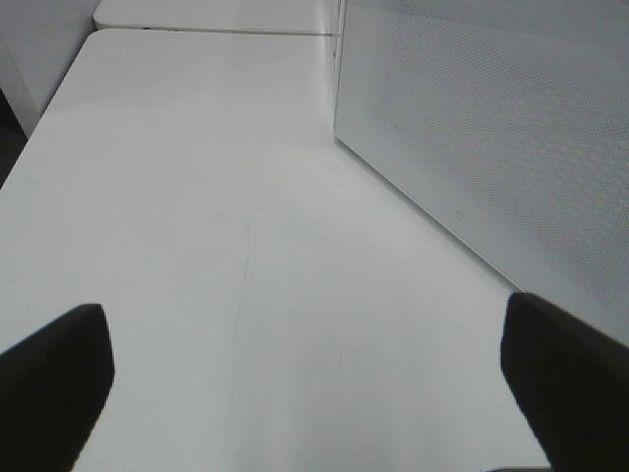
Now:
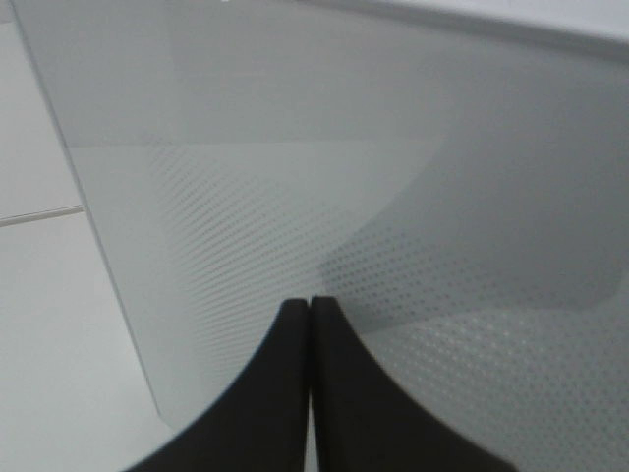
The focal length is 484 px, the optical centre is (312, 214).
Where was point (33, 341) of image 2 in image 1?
[280, 87]
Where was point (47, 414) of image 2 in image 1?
[289, 117]
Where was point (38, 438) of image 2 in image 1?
[285, 125]
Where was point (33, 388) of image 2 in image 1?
[281, 106]
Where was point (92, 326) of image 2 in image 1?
[310, 87]
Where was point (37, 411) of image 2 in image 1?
[284, 115]
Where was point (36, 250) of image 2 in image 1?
[278, 44]
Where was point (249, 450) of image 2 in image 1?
on the gripper
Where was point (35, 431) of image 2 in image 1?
[283, 122]
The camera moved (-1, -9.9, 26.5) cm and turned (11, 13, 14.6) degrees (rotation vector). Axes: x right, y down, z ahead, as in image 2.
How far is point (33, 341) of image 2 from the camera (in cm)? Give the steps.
In image 1: (280, 87)
Lens distortion: small
With the camera's turn undone = (280, 87) rotated by (-11, -13, -14.6) degrees = (149, 205)
Disparity in y = 205 - 341 = -136 px
Pixels from centre = 205 - 214 = -9 px
Depth = (focal length * move down - pixels from centre * move ahead) / disparity = (484 * (-9.9) - (-9) * 26.5) / (-136) = (-4791.6 - (-238.5)) / (-136) = -4553.1 / (-136) = 33.5 cm
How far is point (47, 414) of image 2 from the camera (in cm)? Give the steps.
In image 1: (289, 117)
Lens distortion: small
With the camera's turn undone = (289, 117) rotated by (-11, -13, -14.6) degrees = (165, 232)
Disparity in y = 232 - 414 = -182 px
Pixels from centre = 232 - 214 = 18 px
Depth = (focal length * move down - pixels from centre * move ahead) / disparity = (484 * (-9.9) - 18 * 26.5) / (-182) = (-4791.6 - 477) / (-182) = -5268.6 / (-182) = 28.9 cm
